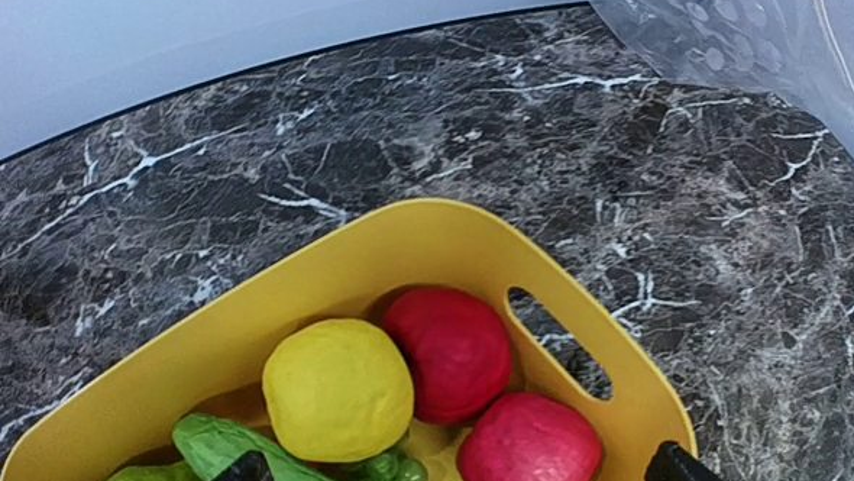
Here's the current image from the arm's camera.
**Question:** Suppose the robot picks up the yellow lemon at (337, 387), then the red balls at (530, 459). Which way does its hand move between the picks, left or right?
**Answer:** right

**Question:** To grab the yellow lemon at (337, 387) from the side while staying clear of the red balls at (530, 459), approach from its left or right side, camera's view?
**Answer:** left

